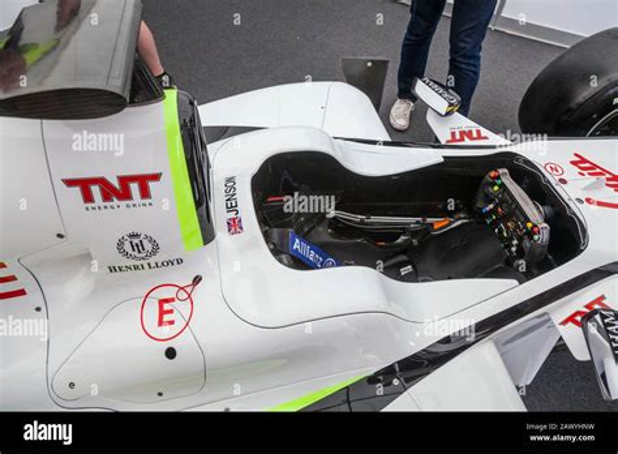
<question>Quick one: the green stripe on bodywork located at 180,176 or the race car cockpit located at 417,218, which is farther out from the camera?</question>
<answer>The race car cockpit.</answer>
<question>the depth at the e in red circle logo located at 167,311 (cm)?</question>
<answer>Approx. 203.1 centimeters.</answer>
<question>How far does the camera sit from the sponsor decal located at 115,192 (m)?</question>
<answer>Approx. 1.889 meters.</answer>
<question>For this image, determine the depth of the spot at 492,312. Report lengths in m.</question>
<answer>Approx. 2.160 meters.</answer>
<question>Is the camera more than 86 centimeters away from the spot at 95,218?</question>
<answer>Yes.</answer>
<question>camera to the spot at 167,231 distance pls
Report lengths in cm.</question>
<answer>Approx. 196.5 centimeters.</answer>
